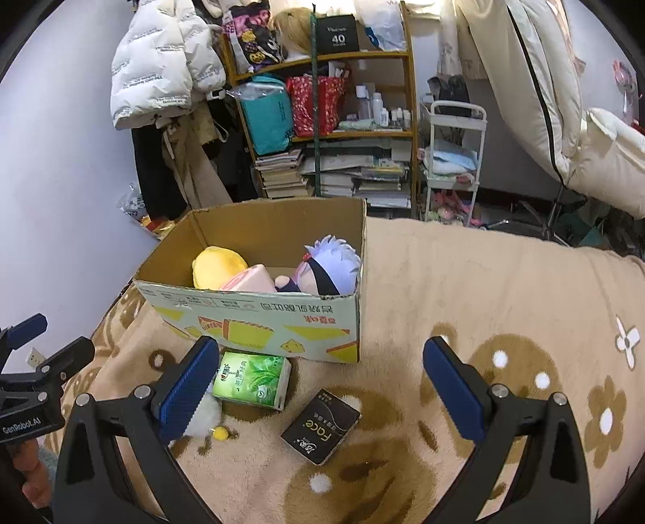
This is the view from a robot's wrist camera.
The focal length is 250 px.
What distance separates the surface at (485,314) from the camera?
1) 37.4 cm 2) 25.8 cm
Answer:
2
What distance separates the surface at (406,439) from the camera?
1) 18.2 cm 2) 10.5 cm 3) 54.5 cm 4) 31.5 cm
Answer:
1
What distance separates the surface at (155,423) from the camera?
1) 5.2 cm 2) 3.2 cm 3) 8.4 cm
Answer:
1
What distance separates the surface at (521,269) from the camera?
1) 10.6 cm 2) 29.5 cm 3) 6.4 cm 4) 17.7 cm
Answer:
2
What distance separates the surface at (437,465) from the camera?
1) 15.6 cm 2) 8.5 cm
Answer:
1
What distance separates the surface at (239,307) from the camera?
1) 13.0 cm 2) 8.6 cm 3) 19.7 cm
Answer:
3
